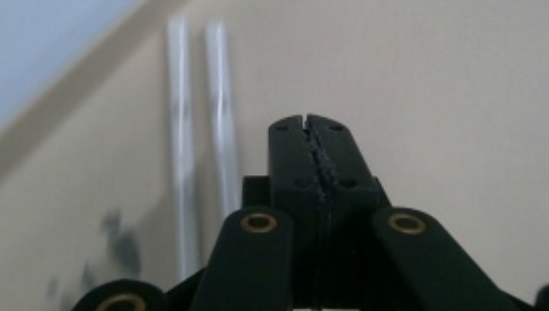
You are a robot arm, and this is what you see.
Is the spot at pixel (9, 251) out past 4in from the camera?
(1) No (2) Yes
2
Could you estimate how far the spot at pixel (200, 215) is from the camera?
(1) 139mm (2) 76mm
1
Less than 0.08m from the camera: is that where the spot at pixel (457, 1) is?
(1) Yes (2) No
2
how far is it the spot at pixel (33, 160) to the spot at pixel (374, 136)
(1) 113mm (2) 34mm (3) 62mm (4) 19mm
1
